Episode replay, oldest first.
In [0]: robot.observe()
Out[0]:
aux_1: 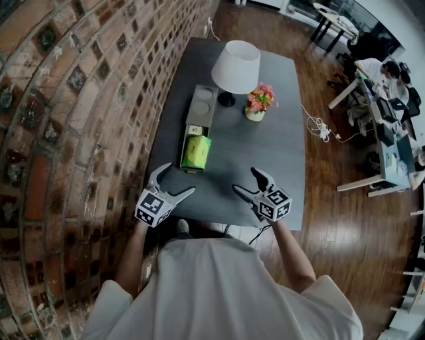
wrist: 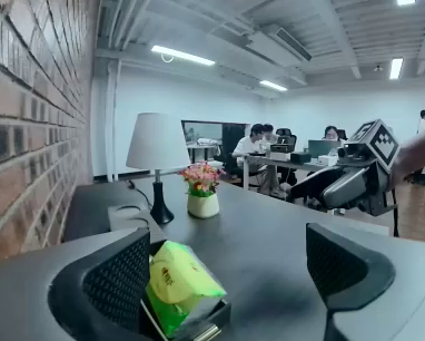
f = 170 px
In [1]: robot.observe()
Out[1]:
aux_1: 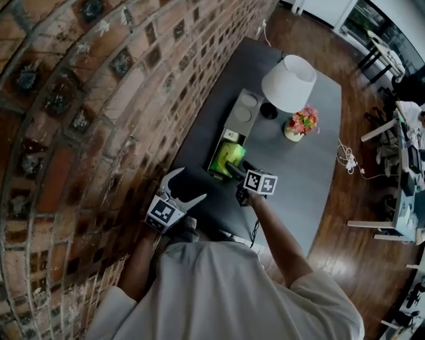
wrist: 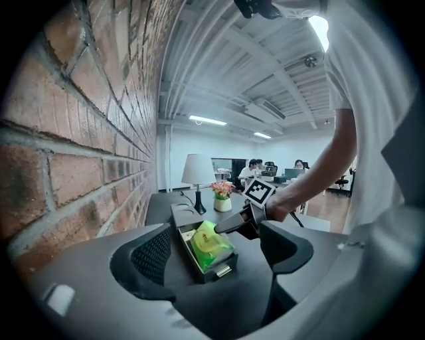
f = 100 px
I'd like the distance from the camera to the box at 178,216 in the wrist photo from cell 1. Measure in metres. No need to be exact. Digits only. 0.4
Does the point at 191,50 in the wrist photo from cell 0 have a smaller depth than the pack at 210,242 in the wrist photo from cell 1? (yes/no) No.
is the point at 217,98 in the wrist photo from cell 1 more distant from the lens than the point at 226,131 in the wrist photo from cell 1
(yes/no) No.
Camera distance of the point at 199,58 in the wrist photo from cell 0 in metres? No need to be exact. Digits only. 2.6
